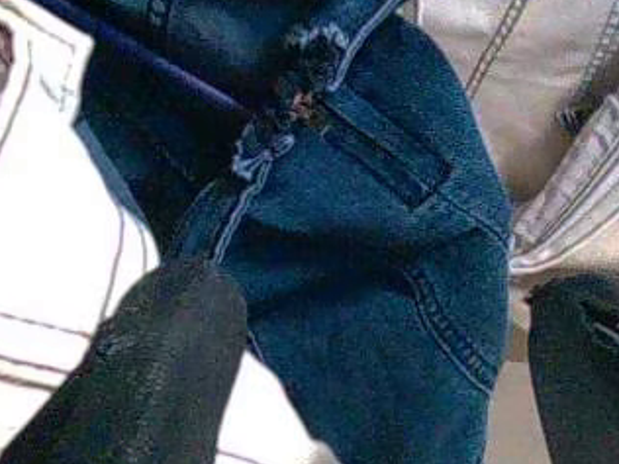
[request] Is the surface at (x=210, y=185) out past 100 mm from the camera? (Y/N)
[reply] Y
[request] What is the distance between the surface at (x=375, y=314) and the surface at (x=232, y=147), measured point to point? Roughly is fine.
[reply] It's about 80 mm.
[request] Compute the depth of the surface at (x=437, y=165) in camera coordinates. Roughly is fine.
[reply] Its depth is about 263 mm.
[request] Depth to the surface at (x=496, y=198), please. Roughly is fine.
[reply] The surface at (x=496, y=198) sits about 274 mm away.
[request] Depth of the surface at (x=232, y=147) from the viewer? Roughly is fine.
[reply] The surface at (x=232, y=147) sits about 284 mm away.
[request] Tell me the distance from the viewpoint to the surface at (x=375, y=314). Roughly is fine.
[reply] It's about 296 mm away.
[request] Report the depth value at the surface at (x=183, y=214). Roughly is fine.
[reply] The depth is 297 mm.
